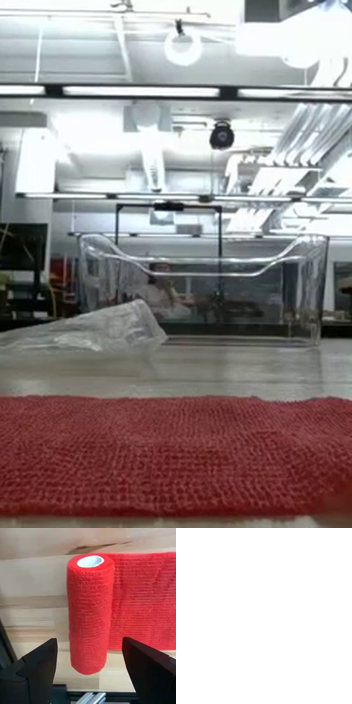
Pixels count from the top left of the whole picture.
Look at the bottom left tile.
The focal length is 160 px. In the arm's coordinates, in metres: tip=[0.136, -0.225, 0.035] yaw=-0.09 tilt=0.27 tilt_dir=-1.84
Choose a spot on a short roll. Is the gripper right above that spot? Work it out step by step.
Short roll: at (88, 611)
Spot straight below the gripper: (91, 635)
Gap right in the picture ≈ -0.004 m
Gap up in the picture ≈ 0.021 m
Picture right, in the arm's axes = (cos(yaw), sin(yaw)) = (cos(-0.09), sin(-0.09)) = (0.996, -0.090)
Picture up, in the arm's axes = (-sin(yaw), cos(yaw)) = (0.090, 0.996)
Move = gap right × picture right + gap up × picture up = -0.004 × (0.996, -0.090) + 0.021 × (0.090, 0.996) = (-0.002, 0.021) m
Target = tip + move = (0.136, -0.225) + (-0.002, 0.021) = (0.134, -0.204) m
Length of the move = √((-0.002)² + 0.021²) = 0.021 m
Lined up (within 0.02 m)? 0.021 ≥ 0.02, so no
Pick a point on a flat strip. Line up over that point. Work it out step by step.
Flat strip: at (164, 601)
Spot straight below the gripper: (91, 635)
Gap right in the picture ≈ 0.066 m
Gap up in the picture ≈ 0.008 m
Picture right, in the arm's axes = (cos(yaw), sin(yaw)) = (cos(-0.09), sin(-0.09)) = (0.996, -0.090)
Picture up, in the arm's axes = (-sin(yaw), cos(yaw)) = (0.090, 0.996)
Move = gap right × picture right + gap up × picture up = 0.066 × (0.996, -0.090) + 0.008 × (0.090, 0.996) = (0.066, 0.002) m
Target = tip + move = (0.136, -0.225) + (0.066, 0.002) = (0.202, -0.223) m
Length of the move = √(0.066² + 0.002²) = 0.066 m
Lined up before the move (within 0.02 m)? 0.066 ≥ 0.02, so no
